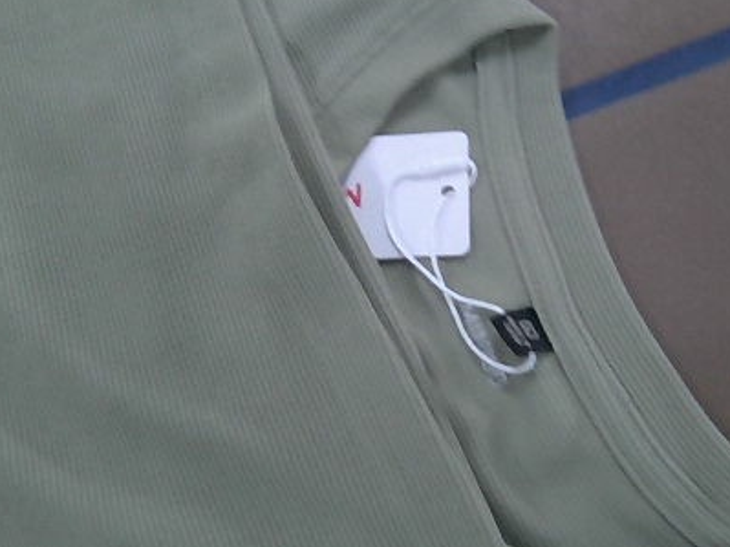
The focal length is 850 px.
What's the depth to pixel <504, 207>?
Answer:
24.7 centimeters
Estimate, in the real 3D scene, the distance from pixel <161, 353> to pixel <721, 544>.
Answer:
16.6 centimeters
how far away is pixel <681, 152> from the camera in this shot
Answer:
24.5 centimeters
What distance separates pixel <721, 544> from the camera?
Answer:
21.3 centimeters
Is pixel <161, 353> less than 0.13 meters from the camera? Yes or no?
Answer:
no
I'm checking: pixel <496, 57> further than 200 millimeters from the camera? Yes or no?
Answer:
yes
